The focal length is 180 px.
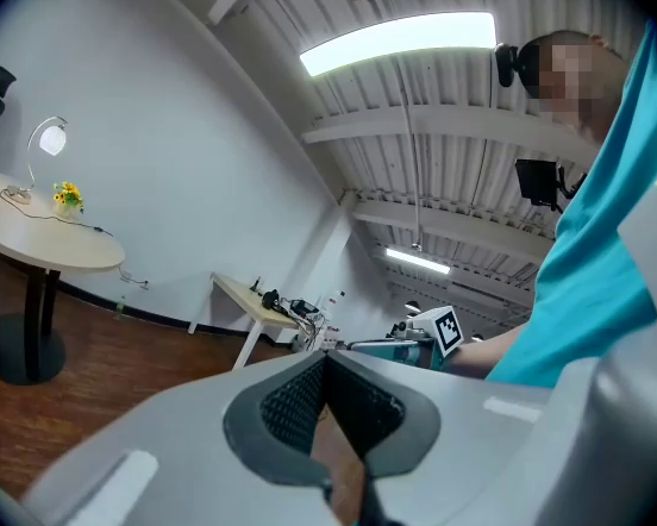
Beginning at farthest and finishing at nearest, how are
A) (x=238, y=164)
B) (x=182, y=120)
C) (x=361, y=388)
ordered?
(x=238, y=164)
(x=182, y=120)
(x=361, y=388)

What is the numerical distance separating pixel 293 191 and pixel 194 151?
51.53 inches

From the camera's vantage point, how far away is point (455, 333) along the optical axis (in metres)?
0.282

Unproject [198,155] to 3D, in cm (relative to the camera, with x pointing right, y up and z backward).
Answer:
(-125.4, 104.5, -133.5)

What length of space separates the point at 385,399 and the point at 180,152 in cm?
209.1

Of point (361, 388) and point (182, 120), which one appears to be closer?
point (361, 388)

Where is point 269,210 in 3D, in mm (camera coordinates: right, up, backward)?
(-736, 667, -2127)

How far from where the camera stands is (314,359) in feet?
0.294

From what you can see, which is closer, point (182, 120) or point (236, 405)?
point (236, 405)

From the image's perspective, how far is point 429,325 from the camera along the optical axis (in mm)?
285

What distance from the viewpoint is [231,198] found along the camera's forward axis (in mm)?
1726

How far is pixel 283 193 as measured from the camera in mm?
2231

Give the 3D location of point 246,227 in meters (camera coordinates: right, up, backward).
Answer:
(-0.950, 0.412, -1.955)

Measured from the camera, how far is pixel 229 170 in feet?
5.319

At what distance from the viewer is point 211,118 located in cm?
129.1

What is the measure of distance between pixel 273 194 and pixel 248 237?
0.626m

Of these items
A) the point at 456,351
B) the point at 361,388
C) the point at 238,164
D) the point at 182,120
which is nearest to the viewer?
the point at 361,388

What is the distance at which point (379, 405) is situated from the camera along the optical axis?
0.202 ft

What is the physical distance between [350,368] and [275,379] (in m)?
0.035

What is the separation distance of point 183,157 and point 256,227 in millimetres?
1091

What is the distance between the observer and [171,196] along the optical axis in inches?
49.82

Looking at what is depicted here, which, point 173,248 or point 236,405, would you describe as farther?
point 173,248

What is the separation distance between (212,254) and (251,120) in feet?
5.173
